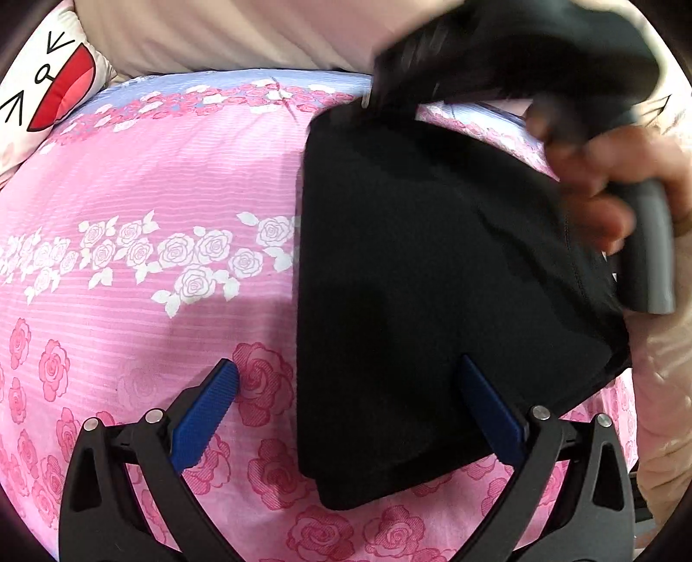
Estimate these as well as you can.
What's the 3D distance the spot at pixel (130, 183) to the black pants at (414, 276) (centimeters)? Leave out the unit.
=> 23.5
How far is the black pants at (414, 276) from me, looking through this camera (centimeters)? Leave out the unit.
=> 13.0
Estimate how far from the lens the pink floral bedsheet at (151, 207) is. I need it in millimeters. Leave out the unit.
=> 152
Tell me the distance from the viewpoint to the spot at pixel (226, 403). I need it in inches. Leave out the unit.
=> 3.7
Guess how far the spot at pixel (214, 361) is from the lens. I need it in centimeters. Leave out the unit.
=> 11.3
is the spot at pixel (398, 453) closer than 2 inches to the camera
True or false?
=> false
